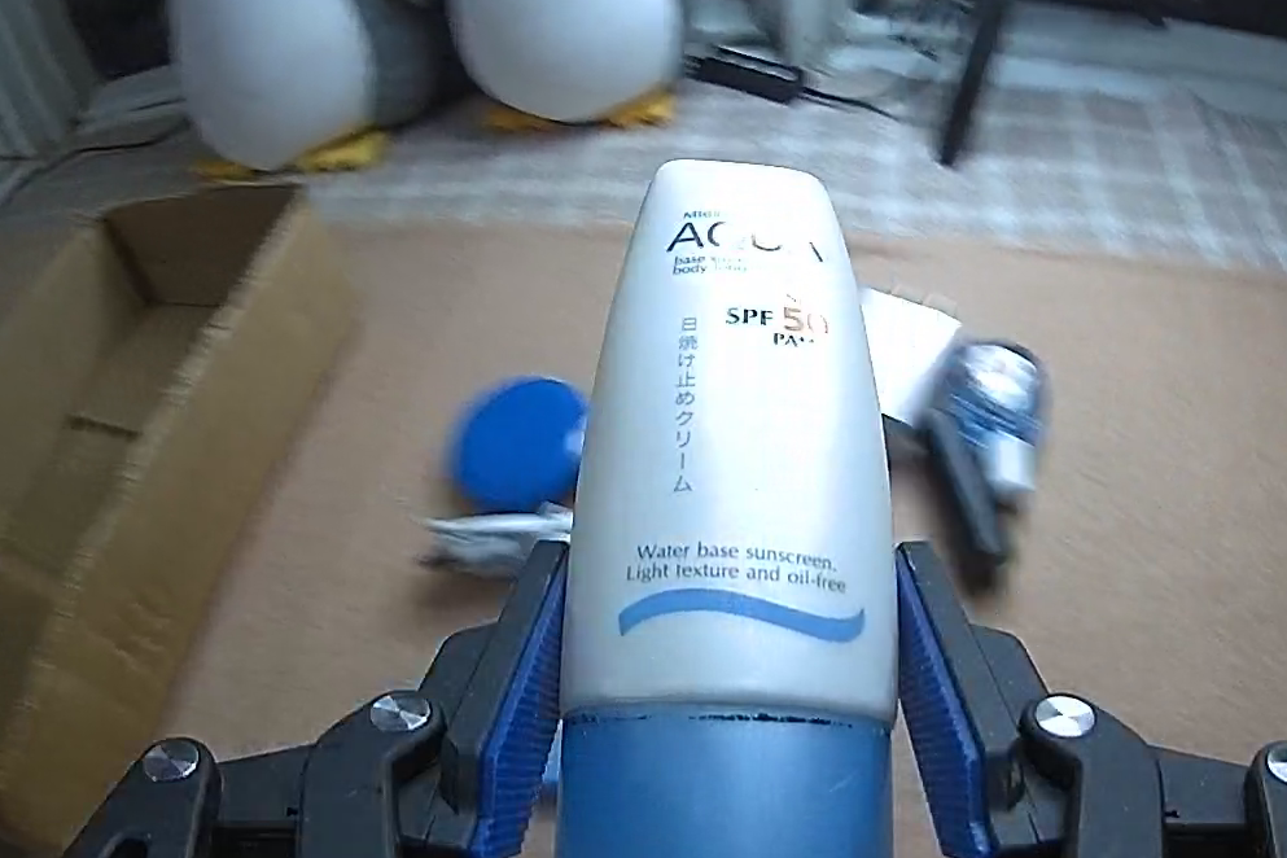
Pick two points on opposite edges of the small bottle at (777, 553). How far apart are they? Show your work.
True size ≈ 4.3 cm
Edges: (571, 550), (891, 556)
Size in the image = √((891 - 571)² + (556 - 550)²) = 320 px
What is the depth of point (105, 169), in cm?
49.3
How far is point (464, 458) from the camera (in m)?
0.25
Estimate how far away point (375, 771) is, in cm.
6.5
